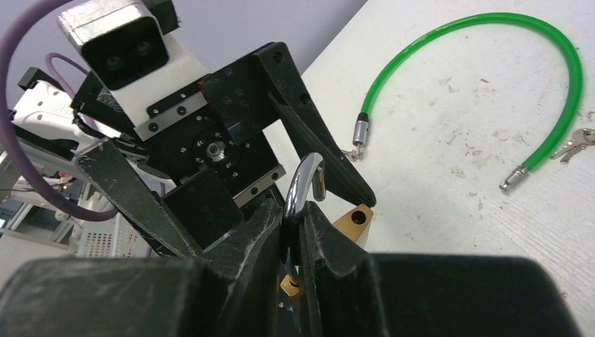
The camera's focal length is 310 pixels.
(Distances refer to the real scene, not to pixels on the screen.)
Euclidean distance point column 288, row 81 to point column 527, row 148 = 30.4 cm.
Euclidean distance point column 43, row 20 to point column 566, row 249 = 80.8 cm.
Euclidean distance point column 539, row 187 to point column 438, row 140 = 13.2 cm.
camera-to-point column 527, row 148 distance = 33.9 cm.
point column 400, row 34 range from camera = 56.9 cm.
point column 566, row 249 z-depth = 28.0 cm.
